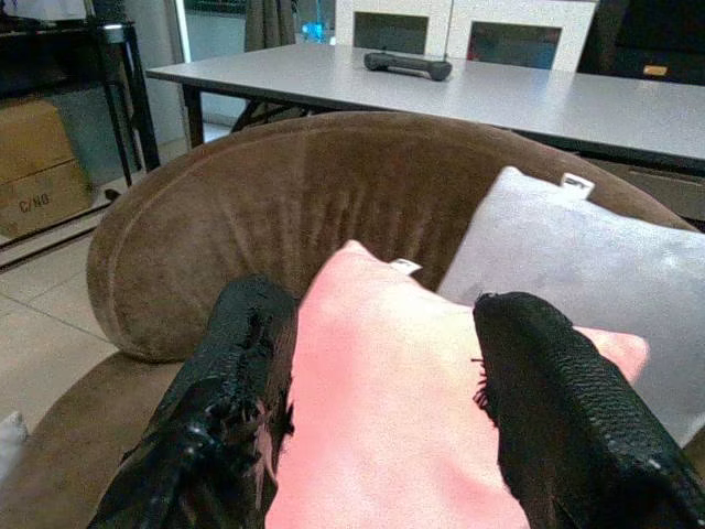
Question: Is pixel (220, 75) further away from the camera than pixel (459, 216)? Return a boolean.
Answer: true

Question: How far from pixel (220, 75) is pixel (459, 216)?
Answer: 66.7 centimeters

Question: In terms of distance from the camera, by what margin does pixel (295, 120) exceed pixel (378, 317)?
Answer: 40.6 centimeters

